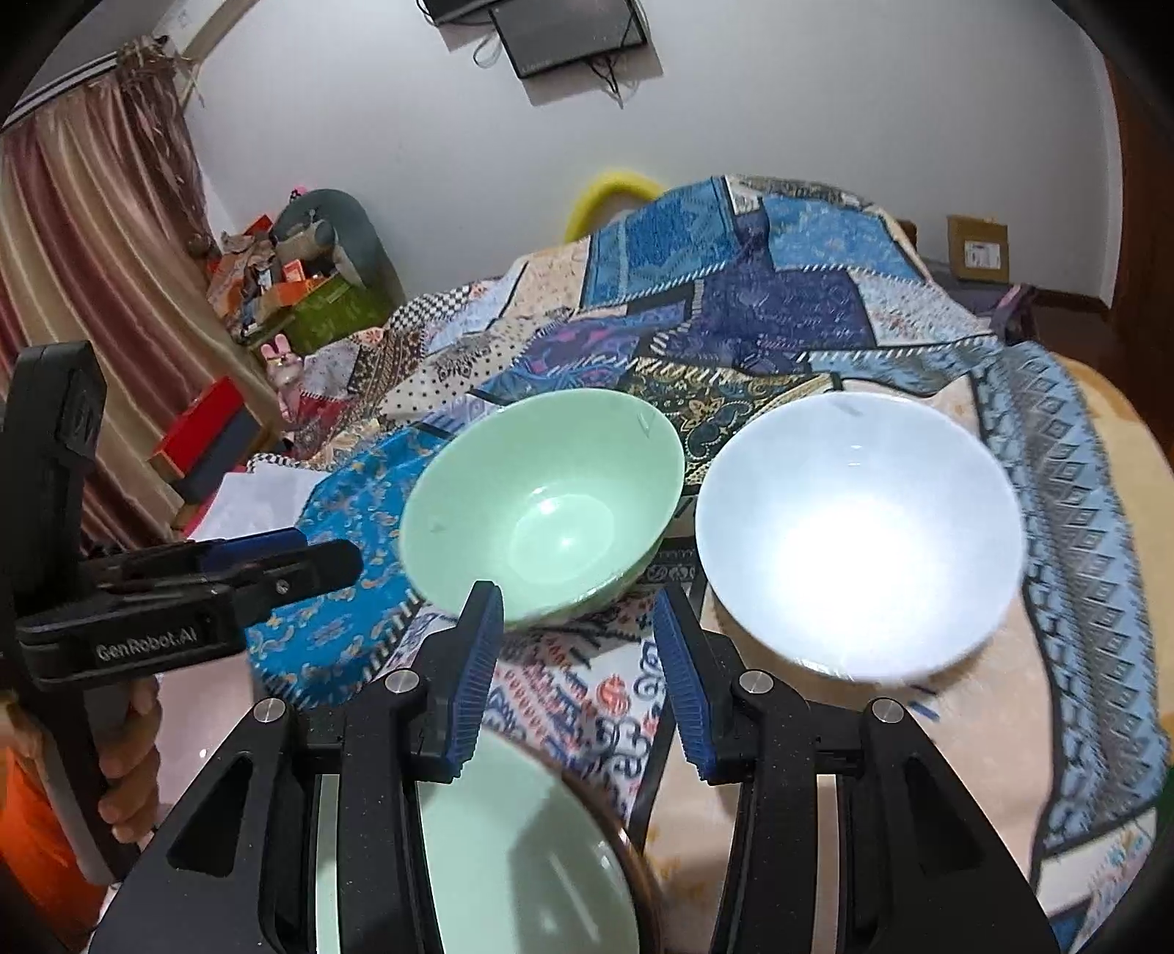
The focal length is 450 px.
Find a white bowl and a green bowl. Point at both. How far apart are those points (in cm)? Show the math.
White bowl: pixel (862, 528), depth ≈ 19.1 cm
Green bowl: pixel (552, 501), depth ≈ 26.8 cm
Gap across the image ≈ 15.6 cm
Depth gap = 26.8 − 19.1 = 7.7 cm
Distance = √(gap across the image² + depth gap²) = √(15.6² + 7.7²) = 17.4 cm
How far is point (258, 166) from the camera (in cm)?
120.1
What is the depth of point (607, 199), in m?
1.243
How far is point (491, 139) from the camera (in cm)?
113.8
